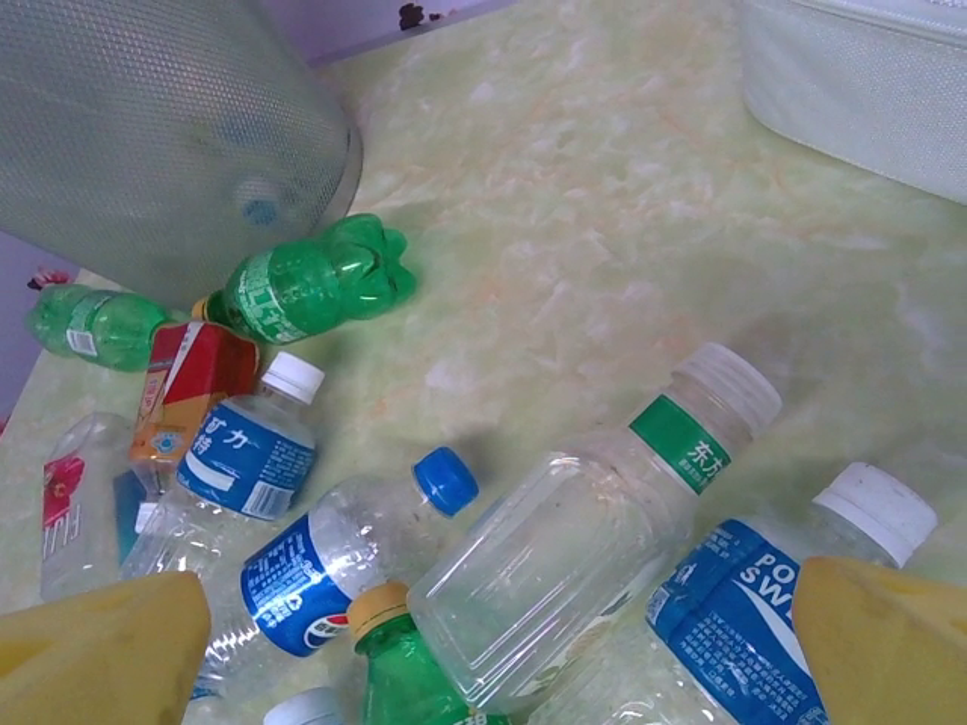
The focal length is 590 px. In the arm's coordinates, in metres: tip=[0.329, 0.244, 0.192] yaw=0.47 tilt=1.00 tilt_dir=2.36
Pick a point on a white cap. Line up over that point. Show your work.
White cap: at (865, 494)
Going straight down, the gripper lands at: (664, 631)
Gap right in the picture ≈ 0.066 m
Gap up in the picture ≈ 0.038 m
Picture right, in the arm's axes = (cos(yaw), sin(yaw)) = (cos(0.47), sin(0.47)) = (0.892, 0.453)
Picture up, in the arm's axes = (-sin(yaw), cos(yaw)) = (-0.453, 0.892)
Move = gap right × picture right + gap up × picture up = 0.066 × (0.892, 0.453) + 0.038 × (-0.453, 0.892) = (0.042, 0.064) m
Goal = tip + move = (0.329, 0.244) + (0.042, 0.064) = (0.371, 0.308) m
Distance to move = √(0.042² + 0.064²) = 0.077 m
Lined up already (within 0.02 m)? 0.077 ≥ 0.02, so no
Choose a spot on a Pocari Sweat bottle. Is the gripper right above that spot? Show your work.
Pocari Sweat bottle: at (713, 657)
Going straight down, the gripper lands at: (664, 631)
Gap right in the picture ≈ 0.014 m
Gap up in the picture ≈ -0.008 m
Picture right, in the arm's axes = (cos(yaw), sin(yaw)) = (cos(0.47), sin(0.47)) = (0.892, 0.453)
Picture up, in the arm's axes = (-sin(yaw), cos(yaw)) = (-0.453, 0.892)
Move = gap right × picture right + gap up × picture up = 0.014 × (0.892, 0.453) + (-0.008) × (-0.453, 0.892) = (0.016, -0.001) m
Goal = tip + move = (0.329, 0.244) + (0.016, -0.001) = (0.345, 0.243) m
Distance to move = √(0.016² + (-0.001)²) = 0.016 m
Lined up (within 0.02 m)? 0.016 < 0.02, so yes
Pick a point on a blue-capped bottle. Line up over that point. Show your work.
Blue-capped bottle: at (373, 532)
Going straight down, the gripper lands at: (664, 631)
Gap right in the picture ≈ -0.123 m
Gap up in the picture ≈ 0.048 m
Picture right, in the arm's axes = (cos(yaw), sin(yaw)) = (cos(0.47), sin(0.47)) = (0.892, 0.453)
Picture up, in the arm's axes = (-sin(yaw), cos(yaw)) = (-0.453, 0.892)
Move = gap right × picture right + gap up × picture up = -0.123 × (0.892, 0.453) + 0.048 × (-0.453, 0.892) = (-0.131, -0.013) m
Goal = tip + move = (0.329, 0.244) + (-0.131, -0.013) = (0.198, 0.231) m
Distance to move = √((-0.131)² + (-0.013)²) = 0.132 m
Lined up already (within 0.02 m)? 0.132 ≥ 0.02, so no
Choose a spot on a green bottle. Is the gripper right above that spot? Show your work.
Green bottle: at (290, 293)
Going straight down, the gripper lands at: (664, 631)
Gap right in the picture ≈ -0.186 m
Gap up in the picture ≈ 0.190 m
Picture right, in the arm's axes = (cos(yaw), sin(yaw)) = (cos(0.47), sin(0.47)) = (0.892, 0.453)
Picture up, in the arm's axes = (-sin(yaw), cos(yaw)) = (-0.453, 0.892)
Move = gap right × picture right + gap up × picture up = -0.186 × (0.892, 0.453) + 0.190 × (-0.453, 0.892) = (-0.252, 0.085) m
Goal = tip + move = (0.329, 0.244) + (-0.252, 0.085) = (0.077, 0.329) m
Distance to move = √((-0.252)² + 0.085²) = 0.266 m
Lined up (within 0.02 m)? 0.266 ≥ 0.02, so no
